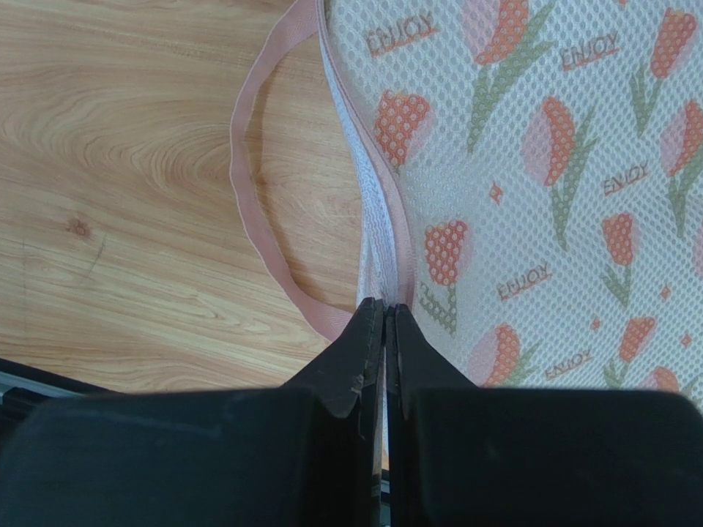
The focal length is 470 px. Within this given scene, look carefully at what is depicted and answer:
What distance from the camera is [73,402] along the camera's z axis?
0.037m

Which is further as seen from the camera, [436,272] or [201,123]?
[201,123]

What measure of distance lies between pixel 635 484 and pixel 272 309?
27.1cm

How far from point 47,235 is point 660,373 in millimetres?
364

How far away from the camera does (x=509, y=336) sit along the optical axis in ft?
0.638

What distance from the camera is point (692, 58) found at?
0.182 metres

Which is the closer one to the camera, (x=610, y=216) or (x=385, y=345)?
(x=385, y=345)

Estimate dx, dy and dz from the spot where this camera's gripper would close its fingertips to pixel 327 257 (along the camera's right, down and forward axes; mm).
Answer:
(-24, -20, 123)

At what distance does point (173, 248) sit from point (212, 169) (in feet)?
0.190

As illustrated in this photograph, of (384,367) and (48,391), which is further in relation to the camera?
(48,391)

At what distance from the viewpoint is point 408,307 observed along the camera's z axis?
0.479ft

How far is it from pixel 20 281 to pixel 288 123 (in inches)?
8.67

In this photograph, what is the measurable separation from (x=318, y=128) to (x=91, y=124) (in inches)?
5.31

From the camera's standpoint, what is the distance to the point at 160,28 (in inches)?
9.96

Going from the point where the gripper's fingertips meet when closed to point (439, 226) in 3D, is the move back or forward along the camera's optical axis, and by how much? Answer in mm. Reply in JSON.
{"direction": "forward", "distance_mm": 22}

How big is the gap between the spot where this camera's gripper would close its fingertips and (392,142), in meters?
0.058

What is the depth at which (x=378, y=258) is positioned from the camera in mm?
143

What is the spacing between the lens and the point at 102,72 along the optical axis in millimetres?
268

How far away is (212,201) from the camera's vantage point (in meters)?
0.278

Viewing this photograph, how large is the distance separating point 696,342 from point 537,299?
3.84 inches

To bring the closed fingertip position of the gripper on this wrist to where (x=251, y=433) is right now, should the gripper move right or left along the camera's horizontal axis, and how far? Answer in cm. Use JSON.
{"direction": "left", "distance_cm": 1.8}

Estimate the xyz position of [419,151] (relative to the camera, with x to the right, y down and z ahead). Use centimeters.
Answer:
(2.4, -3.9, 16.3)

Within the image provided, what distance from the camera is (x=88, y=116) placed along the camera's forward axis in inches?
10.99

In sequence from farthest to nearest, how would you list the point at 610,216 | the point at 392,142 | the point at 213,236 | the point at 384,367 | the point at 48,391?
the point at 48,391 → the point at 213,236 → the point at 610,216 → the point at 392,142 → the point at 384,367

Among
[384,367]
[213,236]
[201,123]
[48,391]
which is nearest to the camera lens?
[384,367]

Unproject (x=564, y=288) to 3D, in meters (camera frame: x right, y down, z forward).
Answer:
(0.094, 0.011, 0.200)

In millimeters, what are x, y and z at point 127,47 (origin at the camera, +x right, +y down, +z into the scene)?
(-119, -116, 260)
